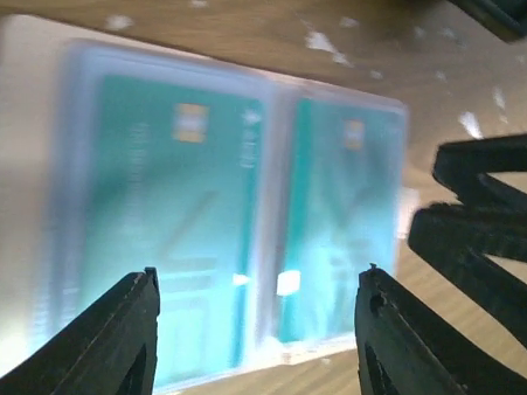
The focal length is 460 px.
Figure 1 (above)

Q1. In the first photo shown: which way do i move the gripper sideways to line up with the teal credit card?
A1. right

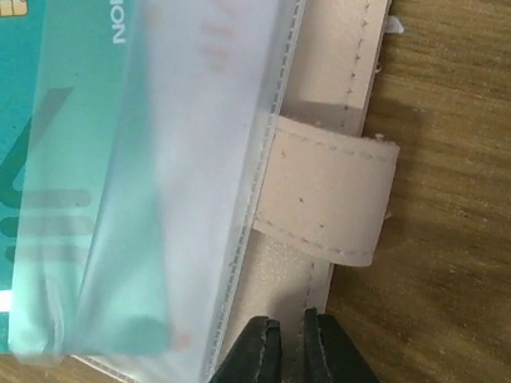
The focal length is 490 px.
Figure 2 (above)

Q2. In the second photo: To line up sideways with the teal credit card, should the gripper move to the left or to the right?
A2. left

